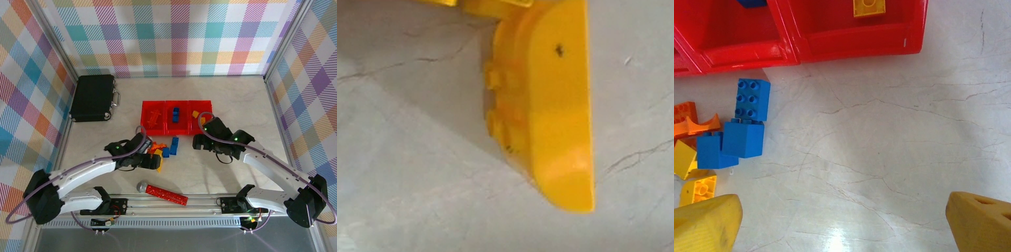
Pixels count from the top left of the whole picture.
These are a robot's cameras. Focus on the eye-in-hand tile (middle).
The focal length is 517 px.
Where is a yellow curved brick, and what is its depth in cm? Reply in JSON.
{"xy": [543, 102], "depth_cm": 14.4}
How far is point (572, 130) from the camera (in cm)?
14.6
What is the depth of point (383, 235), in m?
0.169
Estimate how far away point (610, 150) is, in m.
0.185
